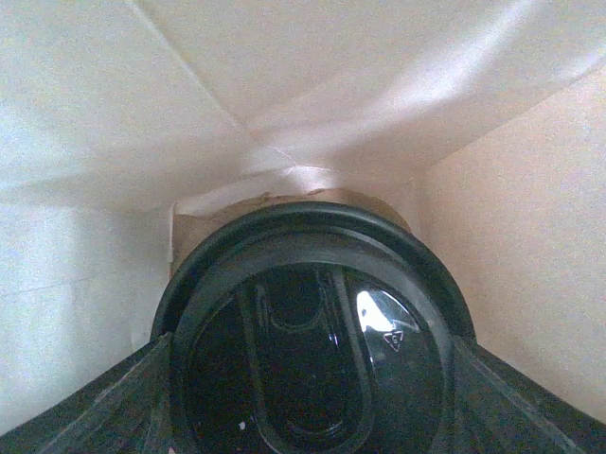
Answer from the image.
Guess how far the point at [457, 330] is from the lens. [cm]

Approximately 9.9 centimeters.

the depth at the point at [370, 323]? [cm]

Depth: 8.7 centimeters.

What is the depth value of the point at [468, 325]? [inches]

Its depth is about 3.9 inches.

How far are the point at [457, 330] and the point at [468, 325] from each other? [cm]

~0.3 centimeters

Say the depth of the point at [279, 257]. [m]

Somewhere near 0.087 meters.

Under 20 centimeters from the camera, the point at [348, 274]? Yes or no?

yes

